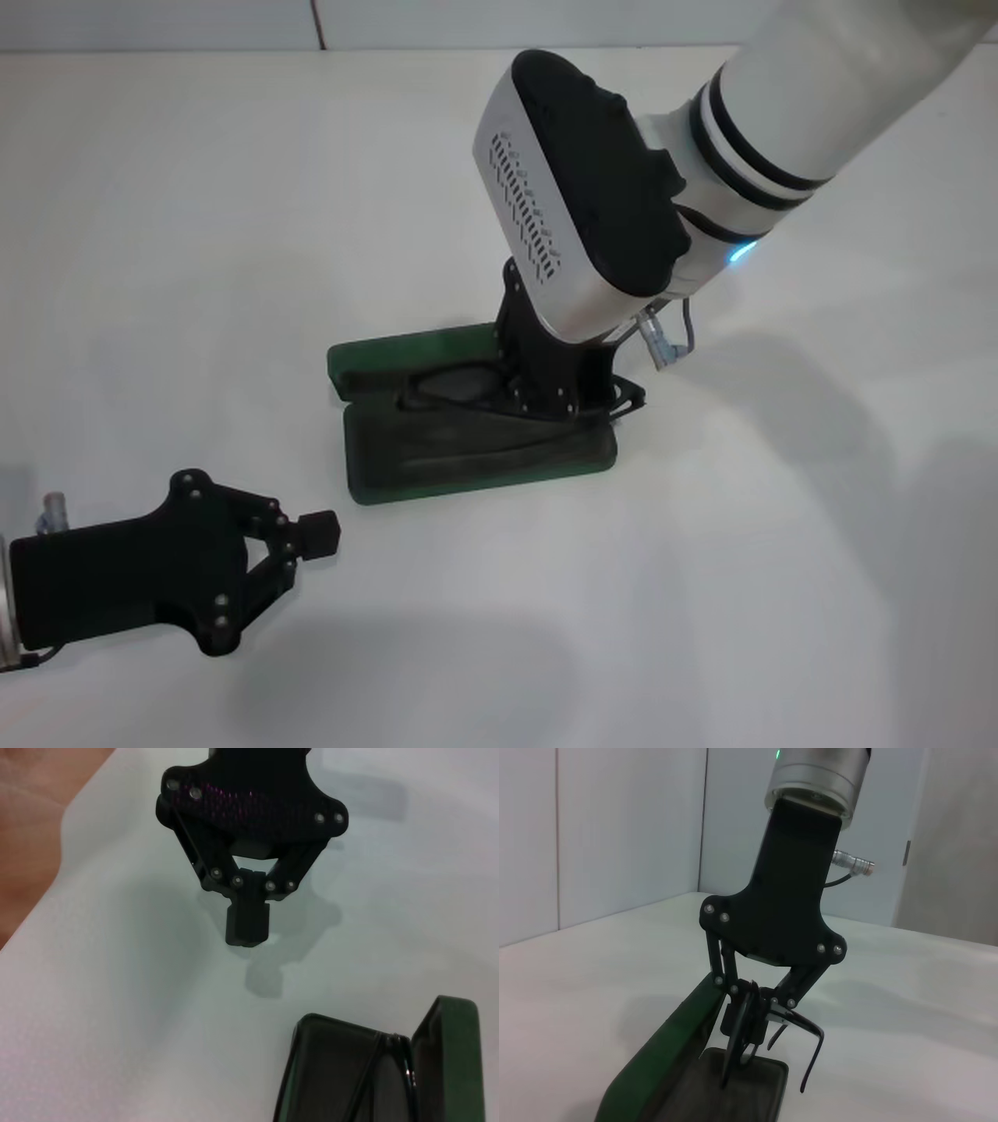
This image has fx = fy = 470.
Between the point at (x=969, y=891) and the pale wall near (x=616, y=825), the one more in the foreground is the pale wall near (x=616, y=825).
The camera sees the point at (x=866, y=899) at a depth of 86.6 centimetres.
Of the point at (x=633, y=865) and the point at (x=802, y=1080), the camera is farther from the point at (x=633, y=865).
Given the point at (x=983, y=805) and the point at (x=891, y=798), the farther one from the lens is the point at (x=983, y=805).
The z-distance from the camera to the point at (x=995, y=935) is 187.0 centimetres.
